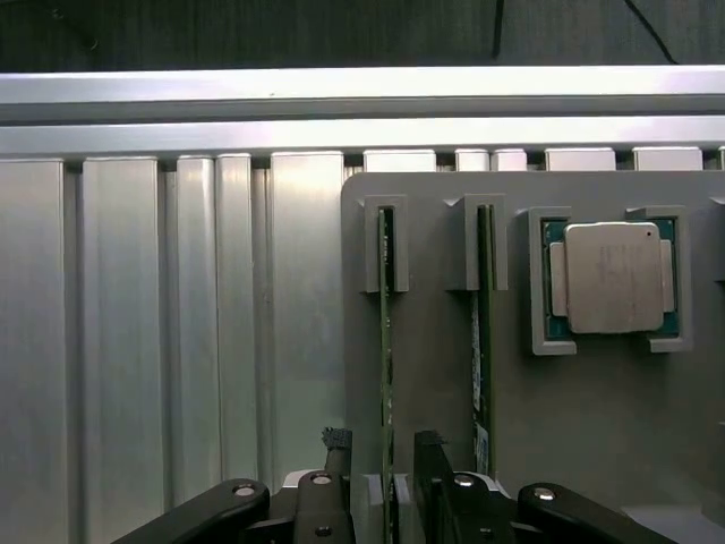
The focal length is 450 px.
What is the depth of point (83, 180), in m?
0.188
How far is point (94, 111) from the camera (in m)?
0.190
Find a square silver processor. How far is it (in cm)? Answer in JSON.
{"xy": [613, 295], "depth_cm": 17.1}
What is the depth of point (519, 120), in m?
0.196
